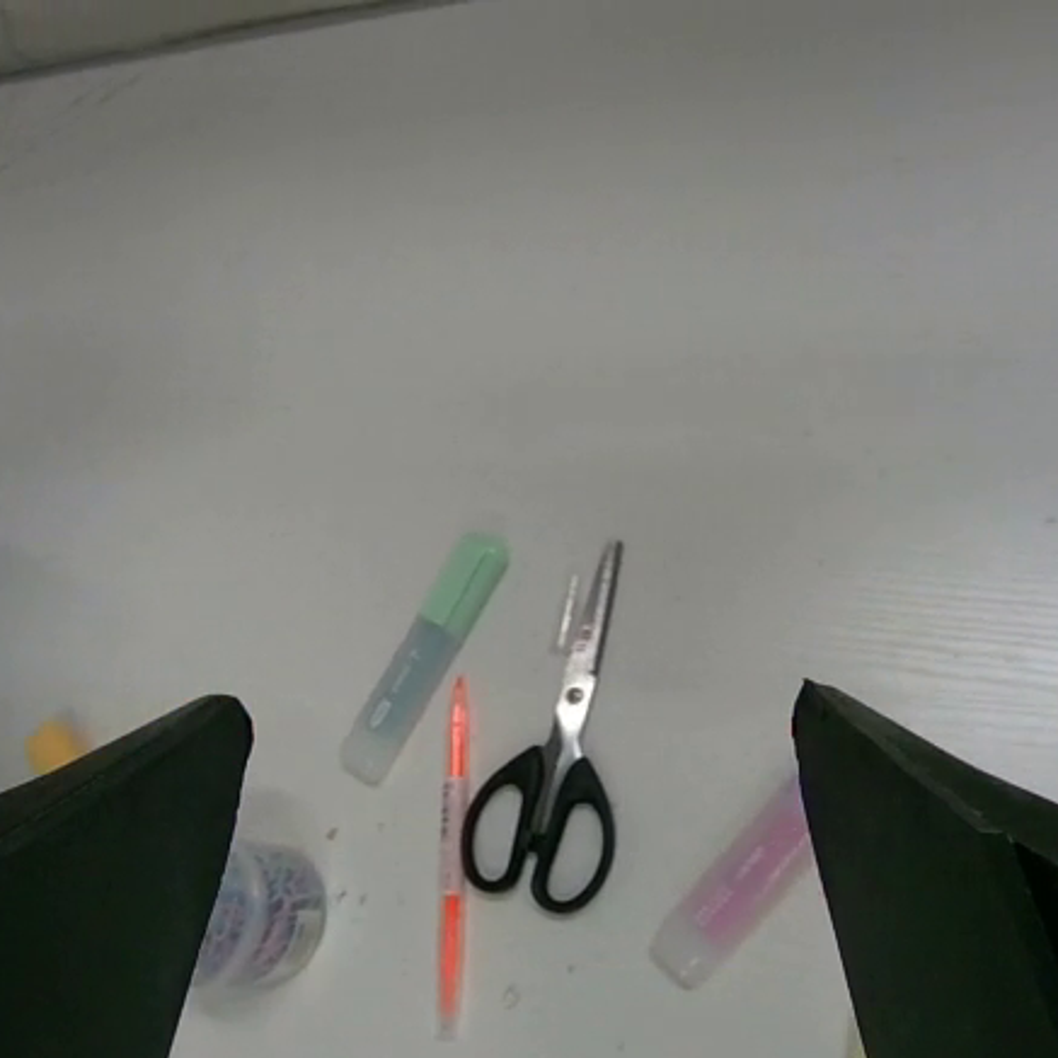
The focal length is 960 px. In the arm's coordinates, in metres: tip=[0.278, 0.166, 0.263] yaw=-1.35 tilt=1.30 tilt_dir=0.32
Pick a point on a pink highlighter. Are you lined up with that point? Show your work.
Pink highlighter: pixel (766, 860)
Where the gripper would land if lowered straight down: (761, 876)
Gap right in the image ≈ 0.002 m
Gap up in the image ≈ 0.006 m
Image right, in the arm's axes = (cos(yaw), sin(yaw)) = (cos(-1.35), sin(-1.35)) = (0.219, -0.976)
Image up, in the arm's axes = (-sin(yaw), cos(yaw)) = (0.976, 0.219)
Move = gap right · image right + gap up · image up = 0.002 · (0.219, -0.976) + 0.006 · (0.976, 0.219) = (0.006, -0.001) m
Target = tip + move = (0.278, 0.166) + (0.006, -0.001) = (0.284, 0.165) m
Distance to move = √(0.006² + (-0.001)²) = 0.006 m
Lined up (within 0.02 m)? 0.006 < 0.02, so yes
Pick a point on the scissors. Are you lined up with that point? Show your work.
Scissors: pixel (555, 780)
Where the gripper would land if lowered straight down: (761, 876)
Gap right in the image ≈ -0.080 m
Gap up in the image ≈ 0.042 m
Image right, in the arm's axes = (cos(yaw), sin(yaw)) = (cos(-1.35), sin(-1.35)) = (0.219, -0.976)
Image up, in the arm's axes = (-sin(yaw), cos(yaw)) = (0.976, 0.219)
Move = gap right · image right + gap up · image up = -0.080 · (0.219, -0.976) + 0.042 · (0.976, 0.219) = (0.023, 0.087) m
Target = tip + move = (0.278, 0.166) + (0.023, 0.087) = (0.301, 0.253) m
Distance to move = √(0.023² + 0.087²) = 0.090 m
Lined up (within 0.02 m)? 0.090 ≥ 0.02, so no
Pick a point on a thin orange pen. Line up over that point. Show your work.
Thin orange pen: pixel (453, 809)
Where the gripper would land if lowered straight down: (761, 876)
Gap right in the image ≈ -0.125 m
Gap up in the image ≈ 0.034 m
Image right, in the arm's axes = (cos(yaw), sin(yaw)) = (cos(-1.35), sin(-1.35)) = (0.219, -0.976)
Image up, in the arm's axes = (-sin(yaw), cos(yaw)) = (0.976, 0.219)
Move = gap right · image right + gap up · image up = -0.125 · (0.219, -0.976) + 0.034 · (0.976, 0.219) = (0.006, 0.129) m
Target = tip + move = (0.278, 0.166) + (0.006, 0.129) = (0.284, 0.295) m
Distance to move = √(0.006² + 0.129²) = 0.129 m
Lined up before the move (within 0.02 m)? 0.129 ≥ 0.02, so no
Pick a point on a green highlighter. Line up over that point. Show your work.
Green highlighter: pixel (480, 558)
Where the gripper would land if lowered straight down: (761, 876)
Gap right in the image ≈ -0.108 m
Gap up in the image ≈ 0.142 m
Image right, in the arm's axes = (cos(yaw), sin(yaw)) = (cos(-1.35), sin(-1.35)) = (0.219, -0.976)
Image up, in the arm's axes = (-sin(yaw), cos(yaw)) = (0.976, 0.219)
Move = gap right · image right + gap up · image up = -0.108 · (0.219, -0.976) + 0.142 · (0.976, 0.219) = (0.115, 0.137) m
Target = tip + move = (0.278, 0.166) + (0.115, 0.137) = (0.393, 0.303) m
Distance to move = √(0.115² + 0.137²) = 0.179 m
Lined up before the move (within 0.02 m)? 0.179 ≥ 0.02, so no
